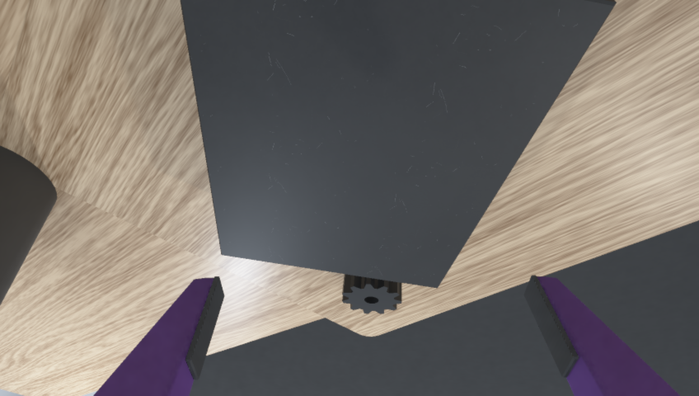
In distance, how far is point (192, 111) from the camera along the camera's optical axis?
20.2 cm

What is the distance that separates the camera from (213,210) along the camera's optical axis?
0.259 meters

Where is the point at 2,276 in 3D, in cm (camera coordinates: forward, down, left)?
(21.4, 4.2, 18.6)

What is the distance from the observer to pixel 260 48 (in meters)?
0.132

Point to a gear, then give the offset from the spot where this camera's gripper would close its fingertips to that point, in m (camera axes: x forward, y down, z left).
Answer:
(371, 294), offset (0.145, 0.038, -0.007)

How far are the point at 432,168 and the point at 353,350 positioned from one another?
8.848 feet

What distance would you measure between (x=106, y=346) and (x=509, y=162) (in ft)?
1.625

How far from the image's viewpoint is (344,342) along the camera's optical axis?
2.580 m

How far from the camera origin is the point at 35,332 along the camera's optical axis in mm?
447

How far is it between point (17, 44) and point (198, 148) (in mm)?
89

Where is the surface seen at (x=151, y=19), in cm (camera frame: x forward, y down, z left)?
(16.8, -7.6, 8.4)

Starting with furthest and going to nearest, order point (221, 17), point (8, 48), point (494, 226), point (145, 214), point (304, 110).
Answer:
point (145, 214)
point (494, 226)
point (8, 48)
point (304, 110)
point (221, 17)

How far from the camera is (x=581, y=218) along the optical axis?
23.5 centimetres

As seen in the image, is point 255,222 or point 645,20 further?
point 255,222

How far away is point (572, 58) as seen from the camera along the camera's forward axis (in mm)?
126

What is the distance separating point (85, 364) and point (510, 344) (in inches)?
93.88

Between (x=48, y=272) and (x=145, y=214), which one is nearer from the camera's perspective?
(x=145, y=214)

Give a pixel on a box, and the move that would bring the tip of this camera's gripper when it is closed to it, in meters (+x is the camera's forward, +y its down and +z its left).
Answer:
(372,121), offset (0.020, -0.058, 0.000)

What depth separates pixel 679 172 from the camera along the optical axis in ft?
0.670
